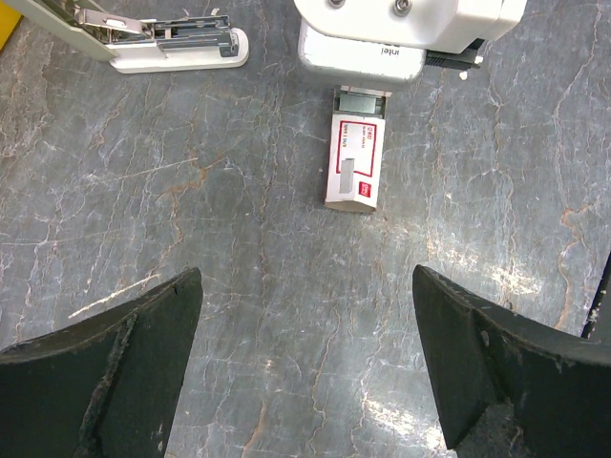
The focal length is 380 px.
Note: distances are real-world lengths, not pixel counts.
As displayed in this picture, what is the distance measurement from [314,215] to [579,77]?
0.237 m

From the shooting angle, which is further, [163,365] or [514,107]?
[514,107]

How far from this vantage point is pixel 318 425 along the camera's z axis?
25.3cm

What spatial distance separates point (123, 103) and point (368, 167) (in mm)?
194

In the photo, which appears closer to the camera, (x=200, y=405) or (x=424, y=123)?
(x=200, y=405)

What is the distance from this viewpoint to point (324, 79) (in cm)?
13.2

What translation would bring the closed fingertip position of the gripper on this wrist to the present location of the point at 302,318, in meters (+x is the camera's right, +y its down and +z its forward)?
(-0.004, 0.043, 0.114)

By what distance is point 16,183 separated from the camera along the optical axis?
27.5 cm

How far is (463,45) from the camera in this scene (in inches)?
4.39

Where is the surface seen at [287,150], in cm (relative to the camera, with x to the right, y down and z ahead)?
(-1.8, -6.0, 28.1)

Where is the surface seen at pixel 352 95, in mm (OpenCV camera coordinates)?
(31, -100, 279)

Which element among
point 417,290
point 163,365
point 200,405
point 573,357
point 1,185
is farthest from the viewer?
point 1,185

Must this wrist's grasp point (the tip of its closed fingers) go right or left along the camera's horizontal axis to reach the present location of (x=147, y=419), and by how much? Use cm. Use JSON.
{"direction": "left", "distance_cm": 4.2}

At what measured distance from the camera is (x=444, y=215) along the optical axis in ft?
0.901

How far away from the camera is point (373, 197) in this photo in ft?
0.837

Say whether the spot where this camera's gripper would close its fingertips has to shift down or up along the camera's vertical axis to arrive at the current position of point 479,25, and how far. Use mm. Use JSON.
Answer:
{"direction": "up", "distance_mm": 75}

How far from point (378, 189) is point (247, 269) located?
112 millimetres

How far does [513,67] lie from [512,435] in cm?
30.0

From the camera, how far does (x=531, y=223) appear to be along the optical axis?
27.4 centimetres

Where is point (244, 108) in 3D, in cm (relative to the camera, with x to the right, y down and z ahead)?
(-5.1, -9.3, 28.6)

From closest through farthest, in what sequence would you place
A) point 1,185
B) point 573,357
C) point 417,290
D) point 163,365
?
1. point 573,357
2. point 163,365
3. point 417,290
4. point 1,185

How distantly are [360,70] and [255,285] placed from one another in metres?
0.180

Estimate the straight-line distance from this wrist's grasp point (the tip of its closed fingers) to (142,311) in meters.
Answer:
0.066

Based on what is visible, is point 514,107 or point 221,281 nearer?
point 221,281

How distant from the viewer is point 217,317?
0.861 ft

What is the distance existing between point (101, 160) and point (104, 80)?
6.5cm

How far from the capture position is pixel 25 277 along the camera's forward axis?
0.265 m
